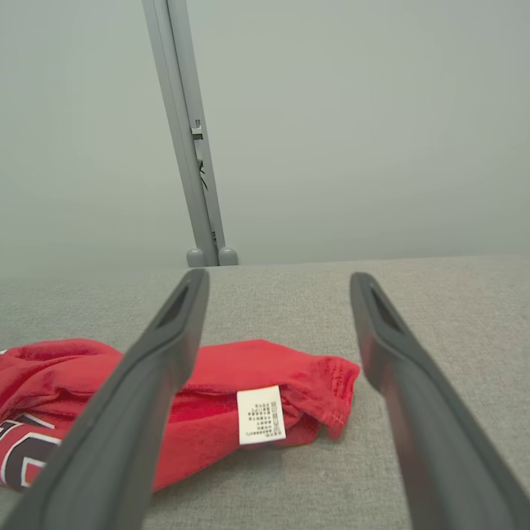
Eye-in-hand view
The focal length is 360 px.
The true width of the white label is 2.5 cm.
The camera is separated from the white label by 20.6 cm.
